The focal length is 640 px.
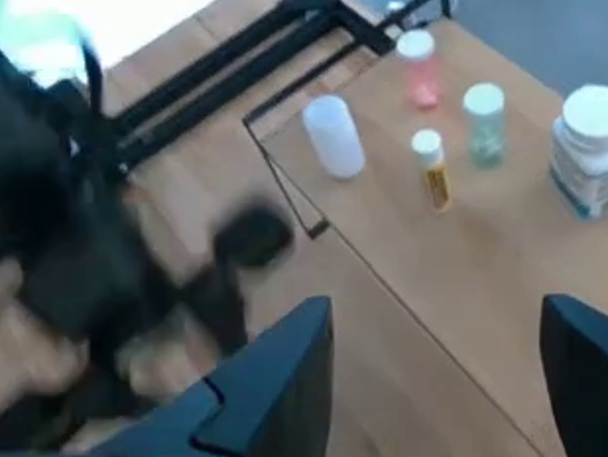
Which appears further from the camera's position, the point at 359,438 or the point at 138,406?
the point at 359,438

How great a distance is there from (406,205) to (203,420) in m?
0.400

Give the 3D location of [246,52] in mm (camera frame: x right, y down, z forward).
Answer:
(-68, -220, 805)

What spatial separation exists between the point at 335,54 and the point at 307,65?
3.6 cm

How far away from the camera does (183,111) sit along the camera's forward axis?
775 mm

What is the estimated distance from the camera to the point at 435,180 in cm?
40.8

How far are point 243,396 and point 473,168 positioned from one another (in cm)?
41.3

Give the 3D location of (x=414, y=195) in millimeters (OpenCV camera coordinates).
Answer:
(81, -24, 460)

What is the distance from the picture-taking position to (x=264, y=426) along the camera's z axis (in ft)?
0.217

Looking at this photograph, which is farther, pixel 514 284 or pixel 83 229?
pixel 514 284

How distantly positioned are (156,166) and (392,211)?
38.3cm

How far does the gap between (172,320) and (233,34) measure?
0.575m

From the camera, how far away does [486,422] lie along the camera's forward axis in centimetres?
50.5

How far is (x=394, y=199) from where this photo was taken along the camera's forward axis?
462mm

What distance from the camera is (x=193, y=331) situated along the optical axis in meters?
0.358

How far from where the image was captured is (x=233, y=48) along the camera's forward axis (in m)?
0.805

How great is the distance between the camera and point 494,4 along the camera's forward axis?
1.938m

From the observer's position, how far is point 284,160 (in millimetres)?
509

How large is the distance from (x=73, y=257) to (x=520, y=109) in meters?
0.329

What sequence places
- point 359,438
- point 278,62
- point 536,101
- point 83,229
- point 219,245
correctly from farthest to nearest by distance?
point 278,62 > point 359,438 > point 536,101 > point 219,245 > point 83,229

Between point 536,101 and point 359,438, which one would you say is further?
point 359,438

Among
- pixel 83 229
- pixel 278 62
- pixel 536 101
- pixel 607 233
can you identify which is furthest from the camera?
pixel 278 62

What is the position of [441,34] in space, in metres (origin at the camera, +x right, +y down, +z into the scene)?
(0.119, -0.167, 0.535)
